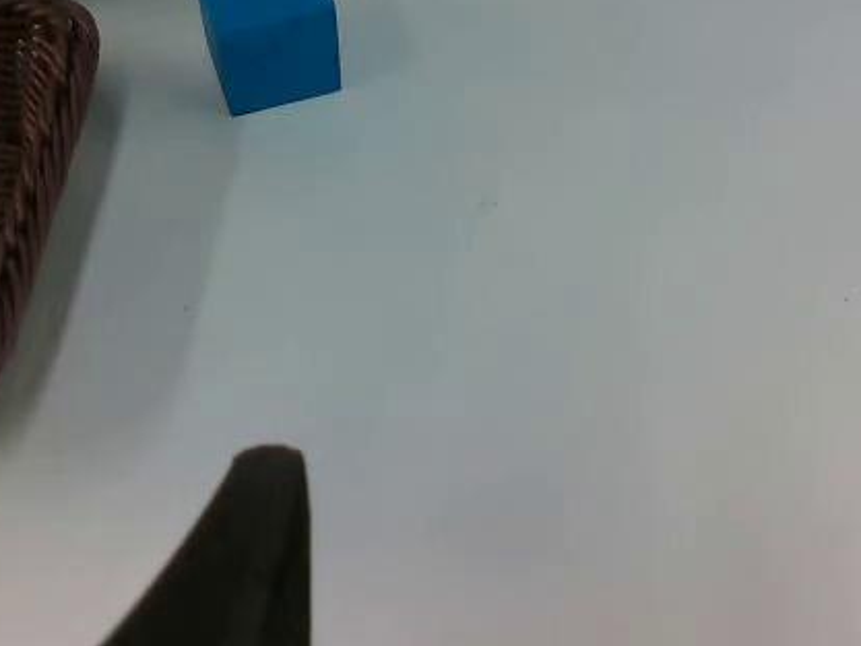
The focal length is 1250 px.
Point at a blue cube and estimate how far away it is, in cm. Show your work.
Position in the image: (267, 3)
Edges: (206, 38), (332, 7)
Span in the image = √((332 - 206)² + (38 - 7)²) = 130 px
Actual span ≈ 5.1 cm
Depth = focal length × actual span / span in the image = 1250 × 5.1 / 130 = 49.0 cm
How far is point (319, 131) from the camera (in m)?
0.518
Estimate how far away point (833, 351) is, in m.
0.441
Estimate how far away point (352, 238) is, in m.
0.481
